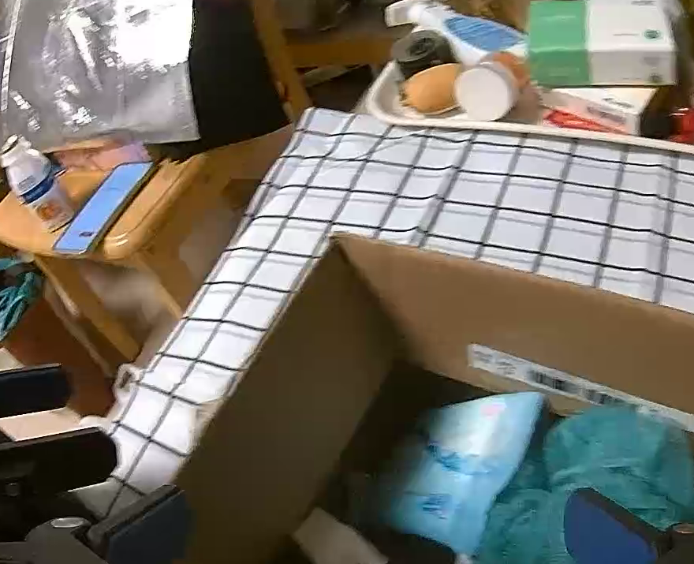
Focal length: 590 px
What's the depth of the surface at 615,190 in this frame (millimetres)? 445 mm.
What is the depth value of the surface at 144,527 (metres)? 0.102 m.
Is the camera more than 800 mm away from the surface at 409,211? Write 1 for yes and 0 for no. 0
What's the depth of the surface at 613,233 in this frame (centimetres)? 41.9 cm.
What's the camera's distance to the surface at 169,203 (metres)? 0.681 m.
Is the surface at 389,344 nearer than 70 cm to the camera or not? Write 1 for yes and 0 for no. 1
